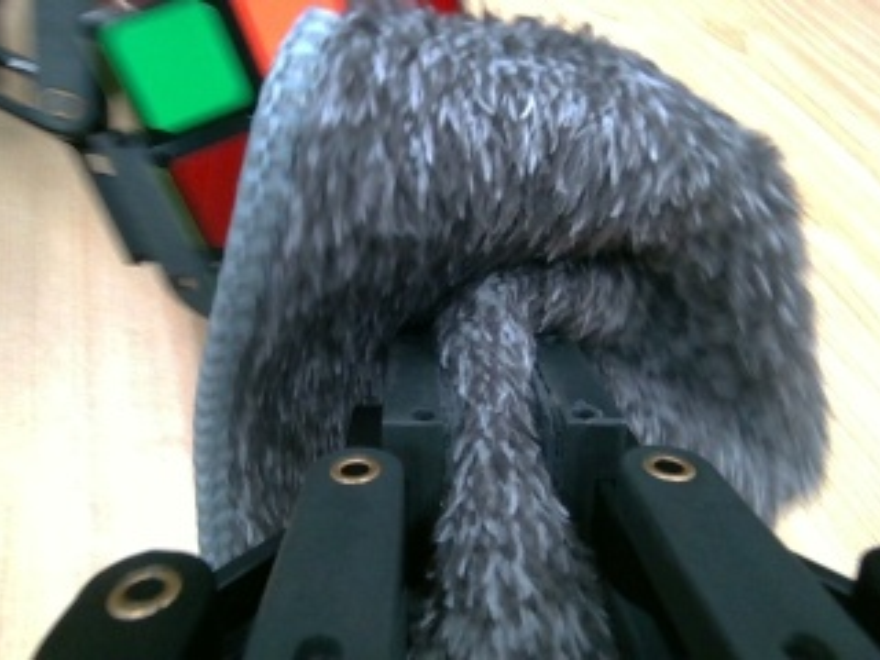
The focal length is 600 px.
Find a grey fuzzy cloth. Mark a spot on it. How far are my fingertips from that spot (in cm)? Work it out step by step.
Where the fingertips would meet: pixel (475, 364), depth ≈ 11.2 cm
Grey fuzzy cloth: pixel (521, 301), depth ≈ 9.1 cm
Forward = object depth - fingertip depth = 9.1 - 11.2 = -2.1 cm
Right of the fingertips ≈ 0.5 cm
Down from the fingertips ≈ -1.1 cm
Straight-line distance = sqrt(forward^2 + right^2 + down^2) = sqrt((-2.1)^2 + 0.5^2 + (-1.1)^2) = 2.4 cm
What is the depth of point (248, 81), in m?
0.12
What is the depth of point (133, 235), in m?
0.13
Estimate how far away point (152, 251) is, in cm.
13.2
